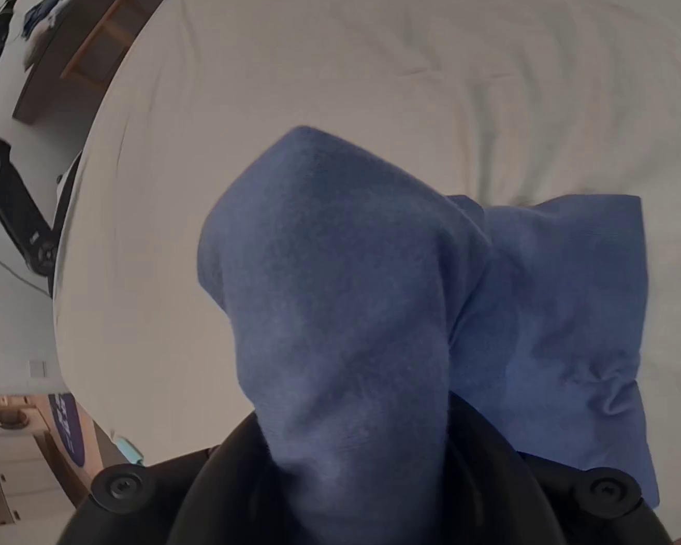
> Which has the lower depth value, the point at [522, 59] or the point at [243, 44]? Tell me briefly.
The point at [522, 59], by the look of it.
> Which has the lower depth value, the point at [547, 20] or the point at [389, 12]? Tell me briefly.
The point at [547, 20], by the look of it.
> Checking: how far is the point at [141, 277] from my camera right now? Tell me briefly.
25.0 cm.
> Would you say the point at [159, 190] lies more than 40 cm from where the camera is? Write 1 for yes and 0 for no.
0
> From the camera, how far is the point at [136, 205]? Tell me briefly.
Around 26.3 cm.
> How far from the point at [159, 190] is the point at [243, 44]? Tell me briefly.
~17.5 cm
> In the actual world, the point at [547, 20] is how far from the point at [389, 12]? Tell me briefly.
Around 13.0 cm.
